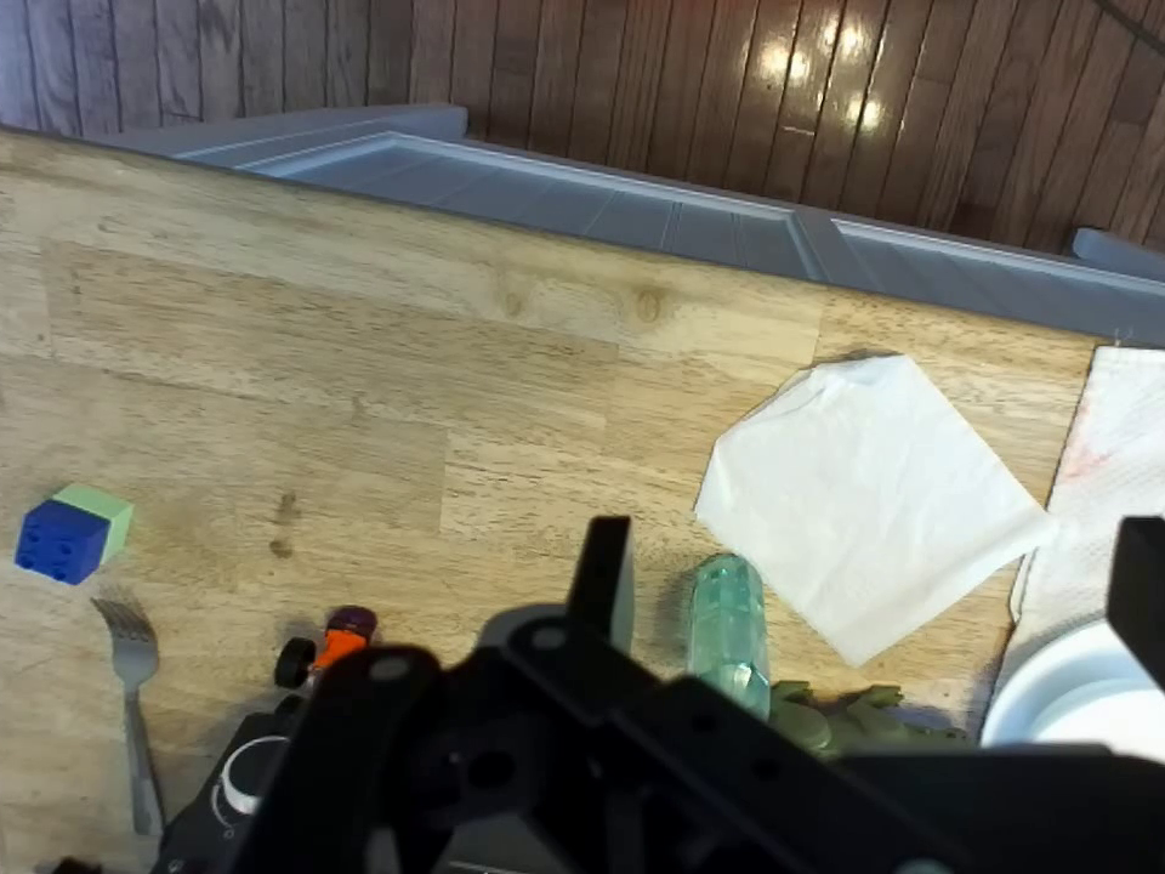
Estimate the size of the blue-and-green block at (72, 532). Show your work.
Physical size ≈ 5.1 cm
Endpoints: (54, 580), (90, 489)
Size in pixels = √((90 - 54)² + (580 - 489)²) = 98 px
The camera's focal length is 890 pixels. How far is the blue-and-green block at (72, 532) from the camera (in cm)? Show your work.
Depth = focal length × physical size / size in pixels = 890 × 5.1 / 98 = 46.3 cm
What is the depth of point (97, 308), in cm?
44.4
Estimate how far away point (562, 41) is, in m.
1.253
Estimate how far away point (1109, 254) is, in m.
1.246
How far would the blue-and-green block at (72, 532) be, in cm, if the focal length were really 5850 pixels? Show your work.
Depth = focal length × physical size / size in pixels = 5850 × 5.1 / 98 = 304.4 cm
